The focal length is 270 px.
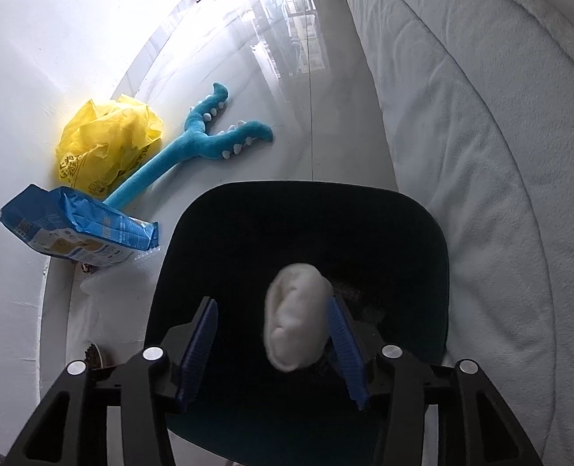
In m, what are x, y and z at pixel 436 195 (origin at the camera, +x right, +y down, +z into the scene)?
(0.102, -0.025, 0.164)

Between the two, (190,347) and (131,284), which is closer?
(190,347)

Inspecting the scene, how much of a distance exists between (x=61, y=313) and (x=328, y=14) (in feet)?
4.366

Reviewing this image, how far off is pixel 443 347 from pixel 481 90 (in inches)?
5.89

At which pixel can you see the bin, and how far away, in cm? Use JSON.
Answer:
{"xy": [427, 249], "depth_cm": 17.2}

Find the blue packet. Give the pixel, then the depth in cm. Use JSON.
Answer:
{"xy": [74, 229], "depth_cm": 33.9}

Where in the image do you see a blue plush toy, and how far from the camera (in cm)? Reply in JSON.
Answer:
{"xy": [192, 144], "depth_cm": 58.7}

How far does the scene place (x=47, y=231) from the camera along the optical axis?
34.9cm

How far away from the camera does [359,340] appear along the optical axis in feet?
0.278

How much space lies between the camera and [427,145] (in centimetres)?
16.7

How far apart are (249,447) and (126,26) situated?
4.382ft

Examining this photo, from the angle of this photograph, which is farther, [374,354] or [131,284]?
[131,284]

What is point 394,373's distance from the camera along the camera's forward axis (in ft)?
0.218

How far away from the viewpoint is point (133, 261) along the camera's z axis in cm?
54.2

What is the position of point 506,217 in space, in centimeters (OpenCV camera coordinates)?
(9.4, -0.6, 8.8)

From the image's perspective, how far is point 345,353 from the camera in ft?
0.291

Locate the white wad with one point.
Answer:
[297, 321]

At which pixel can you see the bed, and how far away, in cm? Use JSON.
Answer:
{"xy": [493, 132], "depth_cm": 9.3}

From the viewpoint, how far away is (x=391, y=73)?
0.219 meters

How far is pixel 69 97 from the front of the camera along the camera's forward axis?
568 mm

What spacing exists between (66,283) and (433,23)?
931mm

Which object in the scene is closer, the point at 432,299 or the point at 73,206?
the point at 432,299
